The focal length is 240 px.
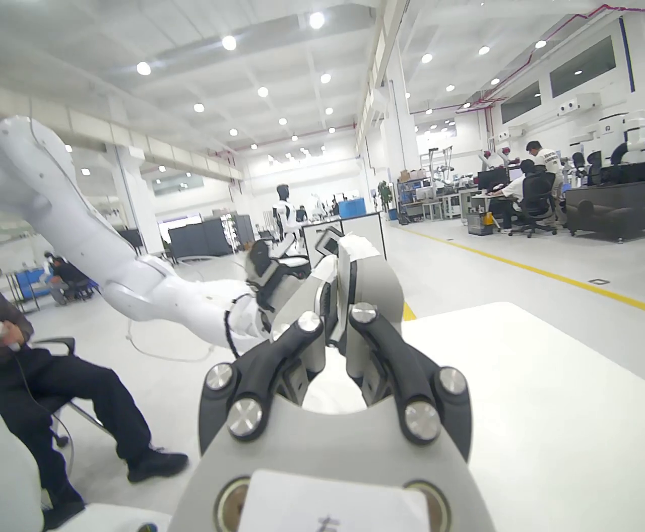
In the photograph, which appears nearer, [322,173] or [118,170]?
[118,170]

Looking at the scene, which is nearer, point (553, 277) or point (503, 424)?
point (503, 424)

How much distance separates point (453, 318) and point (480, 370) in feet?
0.662

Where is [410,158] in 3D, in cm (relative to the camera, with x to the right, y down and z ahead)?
(155.1, -165.9, 439.7)

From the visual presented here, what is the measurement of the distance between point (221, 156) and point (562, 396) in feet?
20.884

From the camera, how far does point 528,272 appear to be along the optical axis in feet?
8.024

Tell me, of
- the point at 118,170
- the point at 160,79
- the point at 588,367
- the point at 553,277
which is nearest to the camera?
the point at 588,367

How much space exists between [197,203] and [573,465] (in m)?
6.187

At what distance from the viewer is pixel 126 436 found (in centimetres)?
97.8

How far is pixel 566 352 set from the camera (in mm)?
396

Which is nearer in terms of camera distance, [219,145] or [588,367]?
[588,367]

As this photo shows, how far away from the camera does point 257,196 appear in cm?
561.3

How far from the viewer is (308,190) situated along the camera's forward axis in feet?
18.834

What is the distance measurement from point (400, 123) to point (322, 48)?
1761mm

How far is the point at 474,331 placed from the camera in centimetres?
53.0

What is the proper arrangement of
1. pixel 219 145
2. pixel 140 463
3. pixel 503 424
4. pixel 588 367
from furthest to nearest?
pixel 219 145 > pixel 140 463 > pixel 588 367 > pixel 503 424

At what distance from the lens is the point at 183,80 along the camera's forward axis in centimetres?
331.1

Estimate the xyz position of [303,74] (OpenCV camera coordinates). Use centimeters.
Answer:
(-35.6, -278.5, 378.4)

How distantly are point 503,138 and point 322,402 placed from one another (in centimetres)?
710.5

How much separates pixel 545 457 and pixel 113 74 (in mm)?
4617

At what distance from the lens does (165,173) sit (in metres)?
5.216

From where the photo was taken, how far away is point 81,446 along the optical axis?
1.209 m

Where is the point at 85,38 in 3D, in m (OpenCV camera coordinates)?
(-2.537, -2.223, 2.224)
